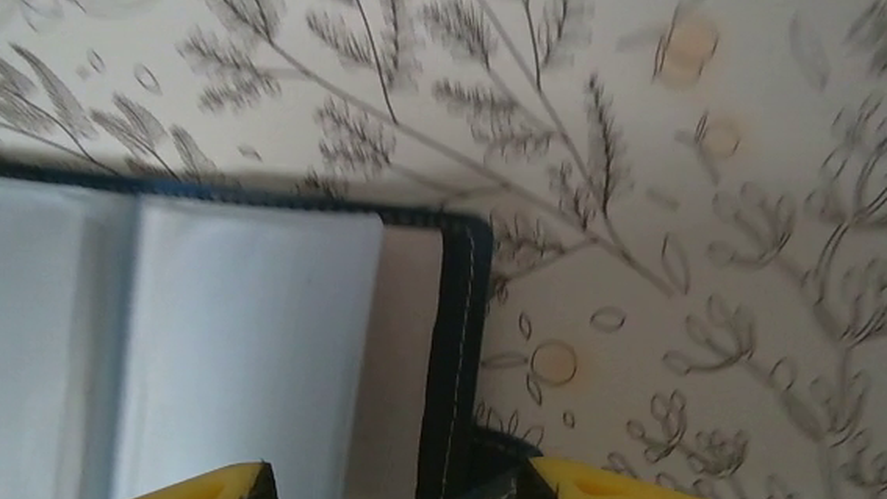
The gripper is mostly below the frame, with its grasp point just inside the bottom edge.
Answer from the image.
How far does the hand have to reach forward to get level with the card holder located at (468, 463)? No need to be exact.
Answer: The card holder located at (468, 463) is 1 inch ahead.
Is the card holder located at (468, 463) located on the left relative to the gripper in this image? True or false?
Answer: False
